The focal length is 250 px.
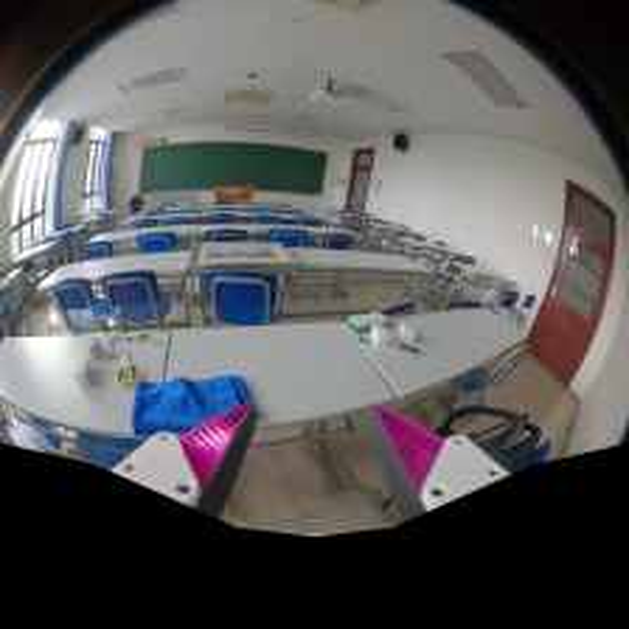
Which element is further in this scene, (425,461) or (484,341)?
(484,341)

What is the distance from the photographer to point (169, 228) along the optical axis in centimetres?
193.7

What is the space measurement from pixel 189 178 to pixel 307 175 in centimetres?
354.2

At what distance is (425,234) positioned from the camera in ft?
14.782

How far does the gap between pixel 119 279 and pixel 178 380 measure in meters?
0.892

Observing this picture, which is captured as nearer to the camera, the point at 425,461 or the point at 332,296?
the point at 425,461

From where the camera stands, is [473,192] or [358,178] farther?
[358,178]

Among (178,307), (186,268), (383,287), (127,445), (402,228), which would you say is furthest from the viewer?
(402,228)

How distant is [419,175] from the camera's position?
4296 mm

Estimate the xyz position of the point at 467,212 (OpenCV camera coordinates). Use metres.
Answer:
(2.706, -1.802, 3.460)

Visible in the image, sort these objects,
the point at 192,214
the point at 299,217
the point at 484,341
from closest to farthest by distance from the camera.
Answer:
the point at 484,341 → the point at 192,214 → the point at 299,217

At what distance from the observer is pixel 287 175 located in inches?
255.37

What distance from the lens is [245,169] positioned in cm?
588.3

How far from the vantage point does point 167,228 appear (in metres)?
1.939

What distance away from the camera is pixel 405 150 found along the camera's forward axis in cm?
440.7

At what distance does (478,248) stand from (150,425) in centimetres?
455.0

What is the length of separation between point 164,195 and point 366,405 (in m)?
7.144

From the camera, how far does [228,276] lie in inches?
44.83

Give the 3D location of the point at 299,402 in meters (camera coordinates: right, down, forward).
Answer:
(-0.038, 0.214, 0.563)

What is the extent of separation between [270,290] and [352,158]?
23.099ft

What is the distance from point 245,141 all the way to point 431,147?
483.2 centimetres

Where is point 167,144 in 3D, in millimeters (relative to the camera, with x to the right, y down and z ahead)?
(-3971, -4537, 4412)

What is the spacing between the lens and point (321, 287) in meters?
3.140
